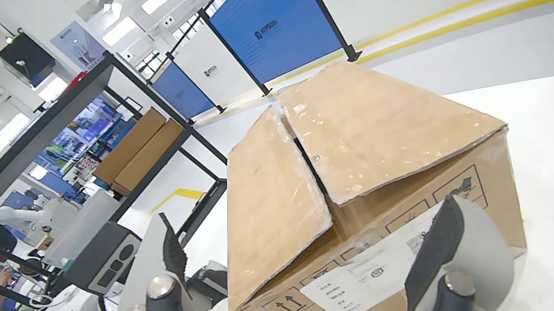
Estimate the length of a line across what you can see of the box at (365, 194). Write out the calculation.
Actual span: about 23.8 cm
Opposite edges: (228, 279), (492, 117)
Apparent span = sqrt((492 - 228)^2 + (279 - 117)^2) = 310 px
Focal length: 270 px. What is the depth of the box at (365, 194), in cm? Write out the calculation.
Depth = focal length * actual span / apparent span = 270 * 23.8 / 310 = 20.7 cm
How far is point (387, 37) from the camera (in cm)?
223.3
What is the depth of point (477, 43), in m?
1.565
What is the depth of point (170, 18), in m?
4.468
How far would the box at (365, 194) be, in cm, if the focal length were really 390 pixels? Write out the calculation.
Depth = focal length * actual span / apparent span = 390 * 23.8 / 310 = 29.9 cm
